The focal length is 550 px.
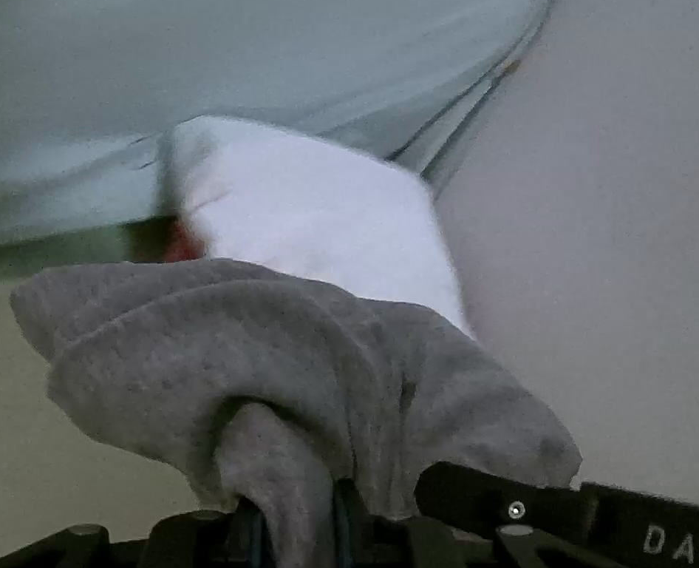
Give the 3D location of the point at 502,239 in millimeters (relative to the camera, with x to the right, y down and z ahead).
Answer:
(151, -46, 534)

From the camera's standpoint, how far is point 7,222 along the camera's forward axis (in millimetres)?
382

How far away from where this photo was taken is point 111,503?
11.06 inches

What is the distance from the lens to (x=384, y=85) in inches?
19.25

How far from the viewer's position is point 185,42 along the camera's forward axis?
362 millimetres

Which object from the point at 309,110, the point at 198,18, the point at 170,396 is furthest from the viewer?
the point at 309,110

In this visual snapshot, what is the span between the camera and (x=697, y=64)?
0.391 metres

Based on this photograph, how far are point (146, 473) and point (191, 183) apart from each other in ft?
0.751

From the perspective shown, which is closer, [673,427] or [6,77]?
[6,77]

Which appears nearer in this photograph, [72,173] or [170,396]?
[170,396]

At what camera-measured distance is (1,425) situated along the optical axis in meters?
0.279

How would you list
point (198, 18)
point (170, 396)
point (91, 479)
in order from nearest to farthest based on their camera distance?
point (170, 396) < point (91, 479) < point (198, 18)

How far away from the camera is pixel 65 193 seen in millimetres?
408

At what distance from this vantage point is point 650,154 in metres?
0.431

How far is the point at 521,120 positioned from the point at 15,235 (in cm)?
47.9

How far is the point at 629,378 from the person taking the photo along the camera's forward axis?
17.22 inches

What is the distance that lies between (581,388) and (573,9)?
37.1cm

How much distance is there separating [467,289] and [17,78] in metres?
0.449

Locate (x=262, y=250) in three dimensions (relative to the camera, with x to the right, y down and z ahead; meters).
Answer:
(-0.061, -0.024, 0.391)

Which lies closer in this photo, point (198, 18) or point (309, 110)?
point (198, 18)

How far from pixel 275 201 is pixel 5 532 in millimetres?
301

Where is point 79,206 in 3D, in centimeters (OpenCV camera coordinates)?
(-22.4, -7.1, 42.3)

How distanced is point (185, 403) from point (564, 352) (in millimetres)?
435
